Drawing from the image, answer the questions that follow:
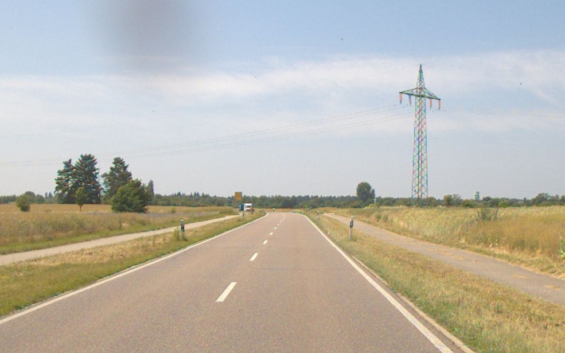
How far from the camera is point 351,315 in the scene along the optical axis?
13.1 metres

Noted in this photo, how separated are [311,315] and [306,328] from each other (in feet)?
4.55

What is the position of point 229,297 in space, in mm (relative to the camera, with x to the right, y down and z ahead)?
(-882, 1925, 15552)

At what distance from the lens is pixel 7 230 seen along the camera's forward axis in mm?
40654

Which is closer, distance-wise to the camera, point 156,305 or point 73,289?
point 156,305

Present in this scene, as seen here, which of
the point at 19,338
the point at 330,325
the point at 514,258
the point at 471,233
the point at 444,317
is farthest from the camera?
the point at 471,233

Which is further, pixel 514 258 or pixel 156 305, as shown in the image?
pixel 514 258

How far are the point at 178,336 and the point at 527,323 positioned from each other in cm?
484

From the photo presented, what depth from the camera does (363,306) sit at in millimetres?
14232

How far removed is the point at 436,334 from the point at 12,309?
6712mm

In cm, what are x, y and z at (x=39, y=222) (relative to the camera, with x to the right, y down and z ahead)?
(-1245, 229, 4794)

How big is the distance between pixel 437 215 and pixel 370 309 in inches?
1830

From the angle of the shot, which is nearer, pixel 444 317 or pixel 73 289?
pixel 444 317

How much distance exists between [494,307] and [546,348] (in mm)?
5022

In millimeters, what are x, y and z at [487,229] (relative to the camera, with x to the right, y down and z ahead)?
(9271, 2293, 41495)

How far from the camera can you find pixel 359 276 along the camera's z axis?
20889mm

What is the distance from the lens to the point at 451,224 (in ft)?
170

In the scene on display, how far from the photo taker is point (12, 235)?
134 ft

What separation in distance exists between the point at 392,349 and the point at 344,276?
1038 cm

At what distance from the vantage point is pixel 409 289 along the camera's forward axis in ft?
55.7

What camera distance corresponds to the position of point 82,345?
10271 millimetres

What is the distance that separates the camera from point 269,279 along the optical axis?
63.1 ft

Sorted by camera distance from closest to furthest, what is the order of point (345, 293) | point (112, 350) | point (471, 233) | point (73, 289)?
point (112, 350) → point (345, 293) → point (73, 289) → point (471, 233)
